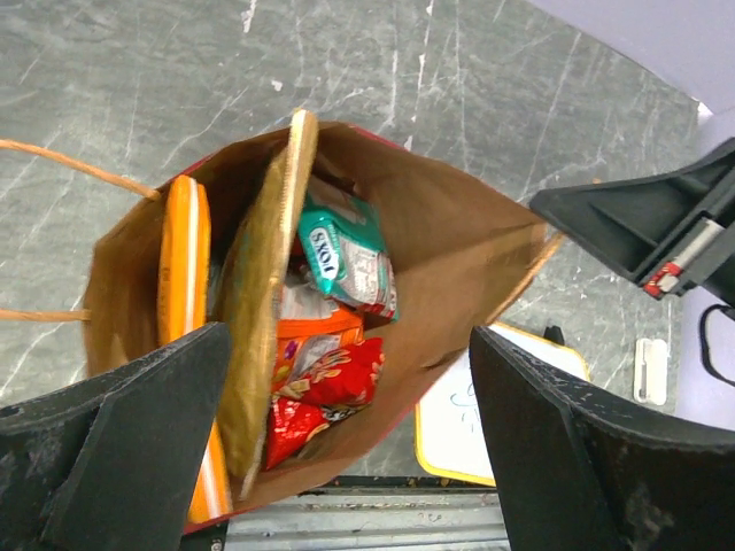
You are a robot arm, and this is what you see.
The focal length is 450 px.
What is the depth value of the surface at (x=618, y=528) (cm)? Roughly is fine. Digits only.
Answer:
7
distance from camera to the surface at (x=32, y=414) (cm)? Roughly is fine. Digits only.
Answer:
8
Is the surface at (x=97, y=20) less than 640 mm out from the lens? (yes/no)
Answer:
Yes
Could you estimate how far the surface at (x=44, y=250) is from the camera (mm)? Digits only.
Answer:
414
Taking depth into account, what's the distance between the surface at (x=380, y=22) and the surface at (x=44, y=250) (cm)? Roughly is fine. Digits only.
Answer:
47
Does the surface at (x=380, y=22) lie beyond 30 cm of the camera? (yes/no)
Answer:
Yes
